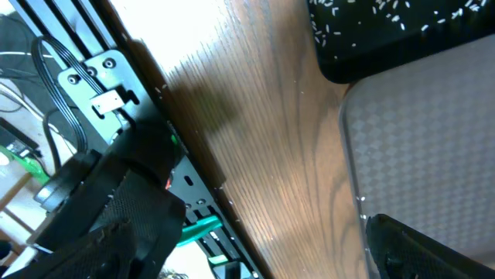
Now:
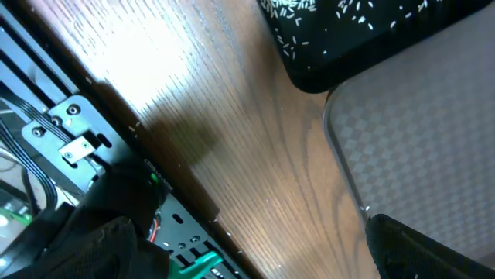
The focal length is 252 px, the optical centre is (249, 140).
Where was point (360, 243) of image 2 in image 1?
[349, 230]
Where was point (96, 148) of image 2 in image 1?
[125, 103]
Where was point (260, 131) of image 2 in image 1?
[278, 111]
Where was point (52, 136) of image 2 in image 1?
[86, 86]
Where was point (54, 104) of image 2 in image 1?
[91, 55]
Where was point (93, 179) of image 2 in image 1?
[117, 132]
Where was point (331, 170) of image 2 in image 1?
[337, 158]
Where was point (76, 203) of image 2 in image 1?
[102, 151]
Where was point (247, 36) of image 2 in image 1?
[283, 18]
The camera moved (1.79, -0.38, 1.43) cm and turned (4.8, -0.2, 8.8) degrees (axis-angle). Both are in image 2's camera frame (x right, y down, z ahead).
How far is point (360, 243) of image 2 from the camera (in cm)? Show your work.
Match in image 1: (349, 230)
Lens distortion: small
With the camera's turn undone = (349, 230) rotated by (-4.8, 0.2, -8.8) degrees = (368, 237)
Disparity in x = 368 - 360 = 8 px, too small to triangulate
Estimated depth ≈ 36.3 cm
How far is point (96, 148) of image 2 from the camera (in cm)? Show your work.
Match in image 1: (125, 103)
Lens distortion: small
With the camera's turn undone = (125, 103) rotated by (-4.8, 0.2, -8.8) degrees = (124, 143)
Disparity in x = 124 - 96 = 28 px
Pixels from centre = 124 - 249 = -125 px
Depth = (focal length × move right - pixels from centre × move ahead) / disparity = (252 × 1.79 - (-125) × 1.43) / 28 = (451.08 - (-178.75)) / 28 = 629.83 / 28 = 22.5 cm
